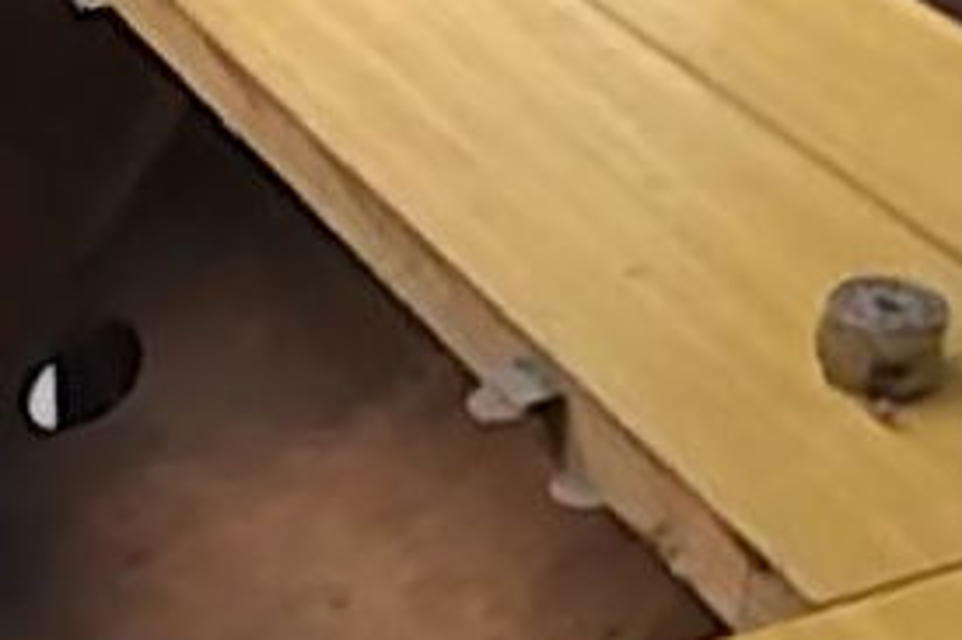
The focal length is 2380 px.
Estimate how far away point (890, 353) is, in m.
0.428
